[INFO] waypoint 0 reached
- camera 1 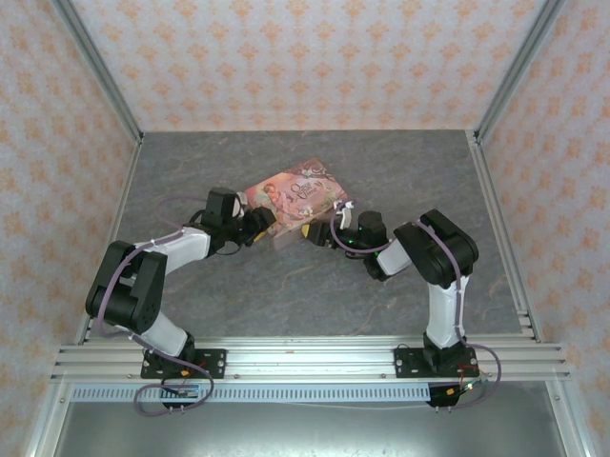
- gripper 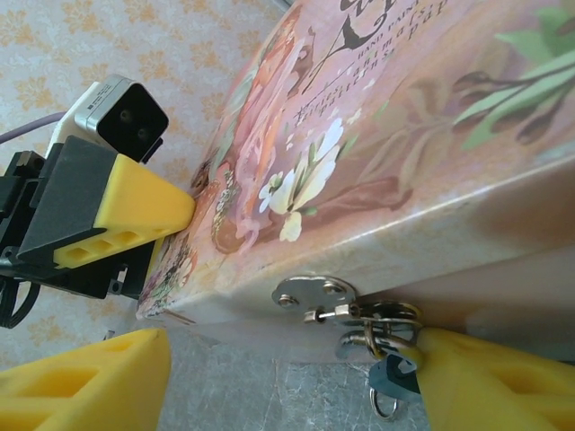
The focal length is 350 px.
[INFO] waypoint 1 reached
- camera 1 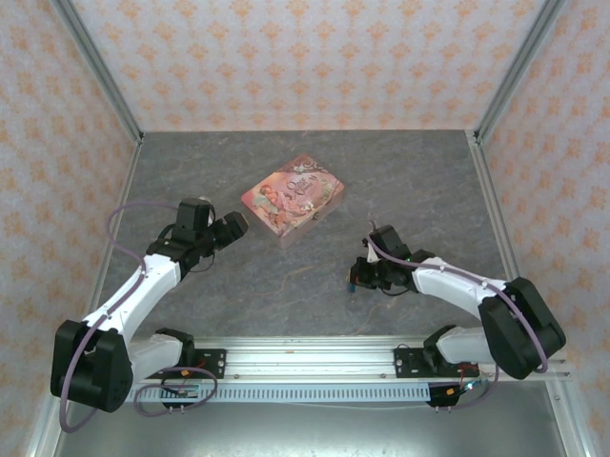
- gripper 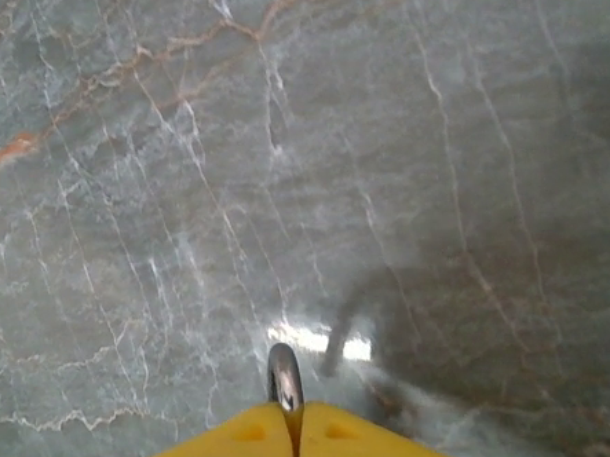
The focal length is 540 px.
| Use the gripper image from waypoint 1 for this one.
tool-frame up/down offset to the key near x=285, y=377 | 5 millimeters up |
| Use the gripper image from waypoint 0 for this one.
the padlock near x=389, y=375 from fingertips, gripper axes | 30 millimeters to the right; 19 millimeters down; 6 millimeters forward |
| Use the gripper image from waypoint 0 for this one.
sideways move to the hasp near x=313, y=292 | 4 millimeters to the right |
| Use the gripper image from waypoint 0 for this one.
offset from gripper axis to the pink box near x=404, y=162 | 17 millimeters to the right; 56 millimeters up |
